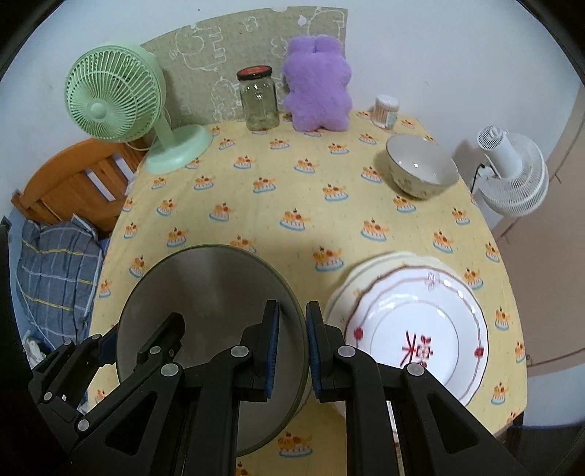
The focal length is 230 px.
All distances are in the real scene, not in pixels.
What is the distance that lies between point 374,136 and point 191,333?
480 millimetres

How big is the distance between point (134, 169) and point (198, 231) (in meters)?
0.444

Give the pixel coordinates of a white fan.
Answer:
(512,171)

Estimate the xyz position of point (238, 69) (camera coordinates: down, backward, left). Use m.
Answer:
(-0.407, -0.374, 0.117)

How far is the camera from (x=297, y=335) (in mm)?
102

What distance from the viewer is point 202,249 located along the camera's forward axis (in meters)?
0.133

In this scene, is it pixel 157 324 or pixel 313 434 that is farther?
pixel 313 434

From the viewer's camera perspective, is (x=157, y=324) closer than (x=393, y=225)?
Yes

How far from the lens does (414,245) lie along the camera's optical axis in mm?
289

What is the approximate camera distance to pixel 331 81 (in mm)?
338

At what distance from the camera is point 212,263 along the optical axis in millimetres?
136

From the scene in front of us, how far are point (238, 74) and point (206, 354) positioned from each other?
462mm

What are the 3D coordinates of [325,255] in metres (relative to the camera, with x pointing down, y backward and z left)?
(0.005, -0.291, -0.045)

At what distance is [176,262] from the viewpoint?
0.135 m

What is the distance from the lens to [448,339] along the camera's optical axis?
198 mm

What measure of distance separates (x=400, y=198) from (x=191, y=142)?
43.2cm

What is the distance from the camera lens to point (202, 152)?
0.421 m
